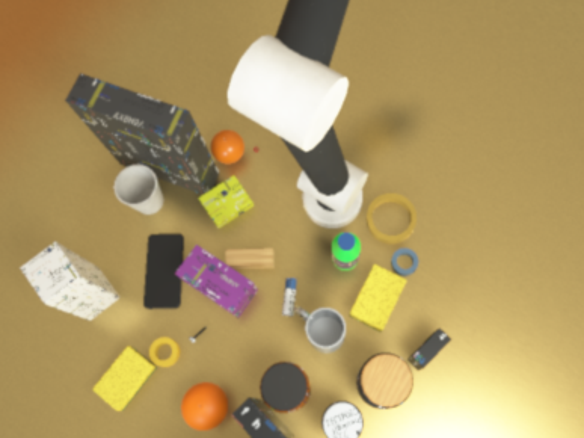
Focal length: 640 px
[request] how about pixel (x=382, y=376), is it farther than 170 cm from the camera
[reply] No
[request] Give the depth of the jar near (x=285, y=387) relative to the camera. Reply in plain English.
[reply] 106.6 cm from the camera.
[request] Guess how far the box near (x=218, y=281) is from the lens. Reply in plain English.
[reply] Depth: 116.2 cm.
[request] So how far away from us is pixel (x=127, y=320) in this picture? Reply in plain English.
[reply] Somewhere near 123.0 cm.
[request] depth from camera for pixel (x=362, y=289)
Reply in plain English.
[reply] I'd say 117.9 cm.
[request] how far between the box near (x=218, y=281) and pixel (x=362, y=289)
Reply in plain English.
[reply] Around 26.5 cm, point to point.
